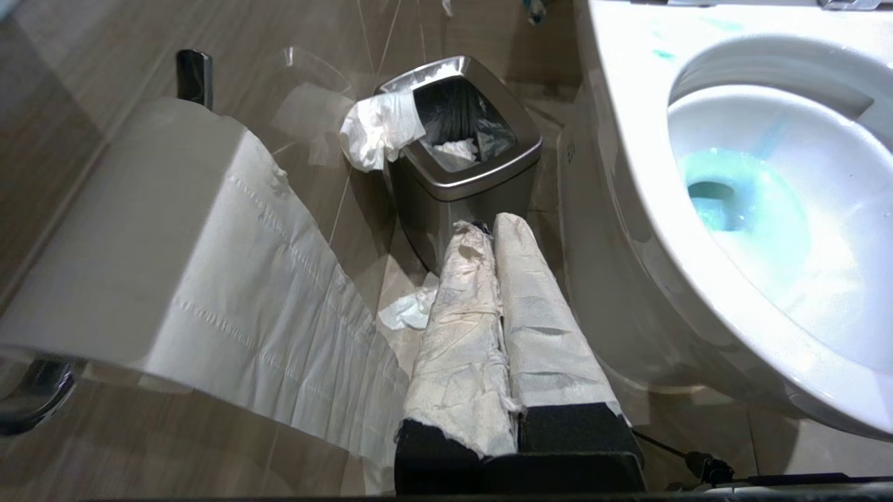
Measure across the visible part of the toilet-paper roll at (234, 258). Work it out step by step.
True span ≈ 10.4 cm
Edge pixels: (196, 388), (267, 150)
Span in pixels = √((267 - 196)² + (388 - 150)²) = 248 px
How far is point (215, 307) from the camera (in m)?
0.18
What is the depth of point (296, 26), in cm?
42.6
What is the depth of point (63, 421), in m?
0.23
